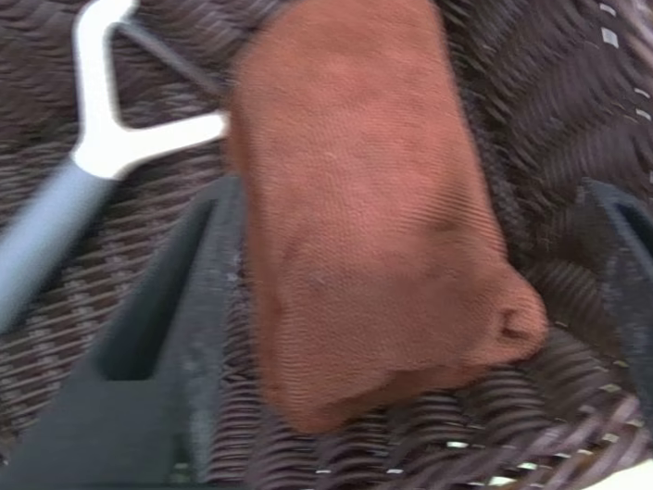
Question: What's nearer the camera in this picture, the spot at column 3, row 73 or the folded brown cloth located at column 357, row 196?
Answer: The folded brown cloth located at column 357, row 196 is in front.

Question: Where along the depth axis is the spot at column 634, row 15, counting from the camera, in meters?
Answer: Around 0.141 m.

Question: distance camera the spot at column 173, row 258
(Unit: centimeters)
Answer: About 10.1 cm.

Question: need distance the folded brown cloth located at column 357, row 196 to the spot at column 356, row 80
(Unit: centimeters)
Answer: roughly 3.8 cm

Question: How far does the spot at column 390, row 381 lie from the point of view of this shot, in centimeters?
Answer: Roughly 16.6 cm from the viewpoint.

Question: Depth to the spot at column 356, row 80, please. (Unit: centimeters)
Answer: Depth: 17.8 cm.

